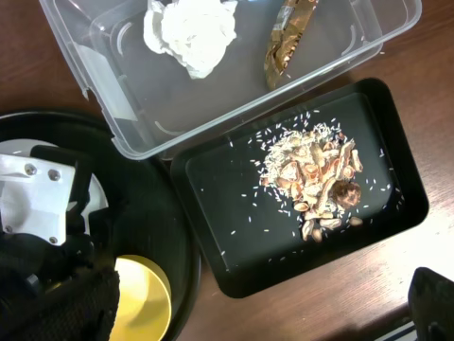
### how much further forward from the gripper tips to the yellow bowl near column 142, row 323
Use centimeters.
19.5

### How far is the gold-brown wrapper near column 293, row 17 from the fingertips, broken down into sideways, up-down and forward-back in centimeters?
right 3.4, up 8.5, forward 32.2

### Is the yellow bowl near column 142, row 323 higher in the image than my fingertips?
No

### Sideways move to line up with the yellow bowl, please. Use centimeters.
left 15.2

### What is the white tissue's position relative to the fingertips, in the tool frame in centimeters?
left 7.6, up 7.6, forward 27.5

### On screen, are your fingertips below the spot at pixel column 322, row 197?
Yes

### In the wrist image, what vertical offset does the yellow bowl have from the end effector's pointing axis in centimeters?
down 26.3

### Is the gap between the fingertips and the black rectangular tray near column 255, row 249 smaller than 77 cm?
Yes

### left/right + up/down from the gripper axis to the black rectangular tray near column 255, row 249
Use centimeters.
left 1.0, down 18.8

